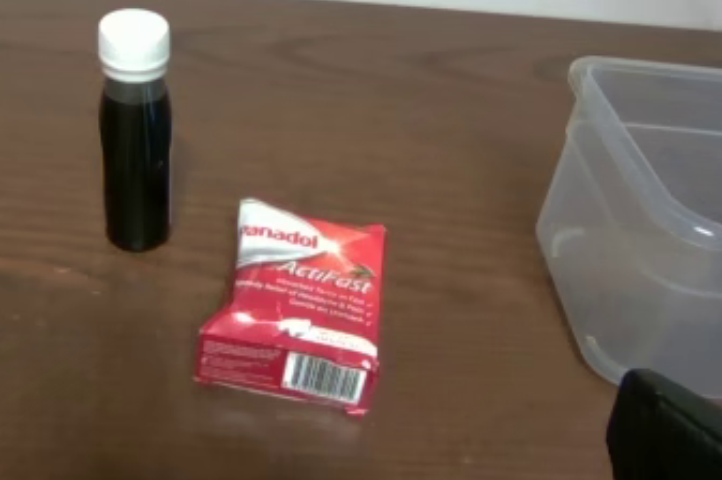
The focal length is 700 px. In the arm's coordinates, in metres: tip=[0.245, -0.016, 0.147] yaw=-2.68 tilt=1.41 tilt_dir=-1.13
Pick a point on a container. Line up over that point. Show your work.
Container: at (699, 142)
Where the gripper would land: below the picture
Error right in the picture ≈ 0.223 m
Error up in the picture ≈ 0.221 m
Picture right, in the arm's axes = (cos(yaw), sin(yaw)) = (cos(-2.68), sin(-2.68)) = (-0.895, -0.445)
Picture up, in the arm's axes = (-sin(yaw), cos(yaw)) = (0.445, -0.895)
Move = error right × picture right + error up × picture up = 0.223 × (-0.895, -0.445) + 0.221 × (0.445, -0.895) = (-0.101, -0.297) m
New position = tip + move = (0.245, -0.016) + (-0.101, -0.297) = (0.144, -0.313) m
Length of the move = √((-0.101)² + (-0.297)²) = 0.314 m
Already lined up (within 0.02 m)? 0.314 ≥ 0.02, so no
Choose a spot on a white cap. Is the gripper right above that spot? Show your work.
White cap: at (133, 31)
Where the gripper would land: below the picture
Error right in the picture ≈ -0.048 m
Error up in the picture ≈ 0.209 m
Picture right, in the arm's axes = (cos(yaw), sin(yaw)) = (cos(-2.68), sin(-2.68)) = (-0.895, -0.445)
Picture up, in the arm's axes = (-sin(yaw), cos(yaw)) = (0.445, -0.895)
Move = error right × picture right + error up × picture up = -0.048 × (-0.895, -0.445) + 0.209 × (0.445, -0.895) = (0.136, -0.166) m
New position = tip + move = (0.245, -0.016) + (0.136, -0.166) = (0.381, -0.182) m
Length of the move = √(0.136² + (-0.166)²) = 0.215 m
Lined up (within 0.02 m)? 0.215 ≥ 0.02, so no
